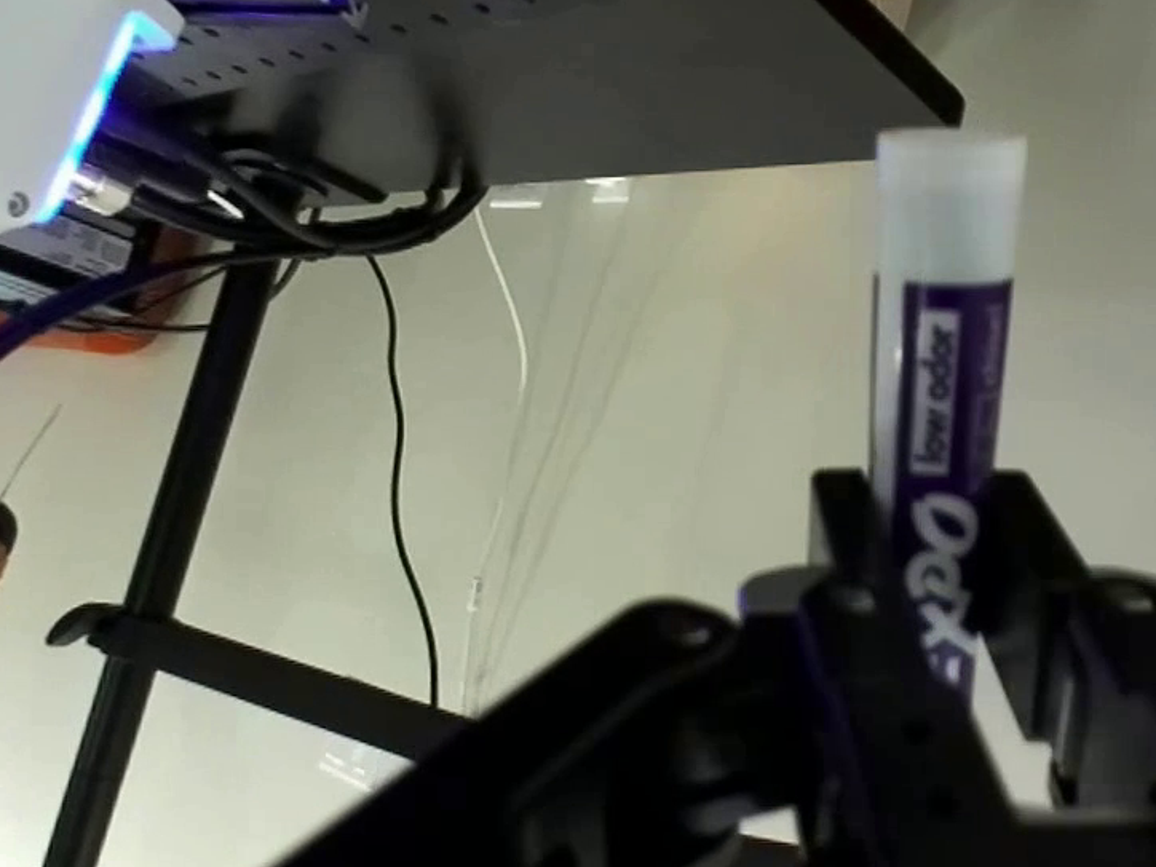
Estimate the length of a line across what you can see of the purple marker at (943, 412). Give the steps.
Physical size ≈ 1.6 cm
Edges: (872, 407), (997, 417)
Size in pixels = √((997 - 872)² + (417 - 407)²) = 125 px
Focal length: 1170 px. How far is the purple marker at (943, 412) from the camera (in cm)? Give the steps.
Depth = focal length · physical size / size in pixels = 1170 · 1.6 / 125 = 15.0 cm
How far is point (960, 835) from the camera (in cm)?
8.4
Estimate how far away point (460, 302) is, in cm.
176.2
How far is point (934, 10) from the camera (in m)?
1.418
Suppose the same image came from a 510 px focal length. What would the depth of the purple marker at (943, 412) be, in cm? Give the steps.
Depth = focal length · physical size / size in pixels = 510 · 1.6 / 125 = 6.5 cm
